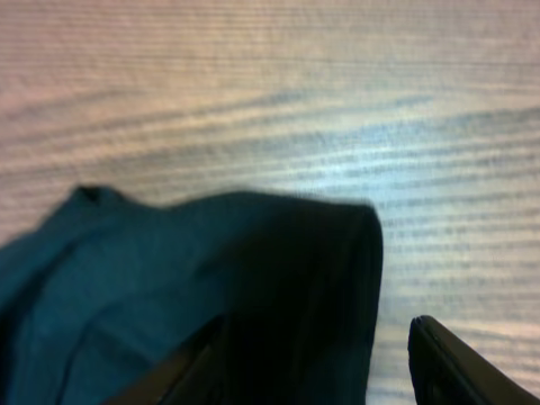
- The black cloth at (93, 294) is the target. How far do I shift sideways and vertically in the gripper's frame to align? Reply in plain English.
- It's 11.7cm to the left and 4.9cm down in the gripper's frame.
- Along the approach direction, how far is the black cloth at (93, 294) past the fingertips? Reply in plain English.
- 7.6cm ahead.
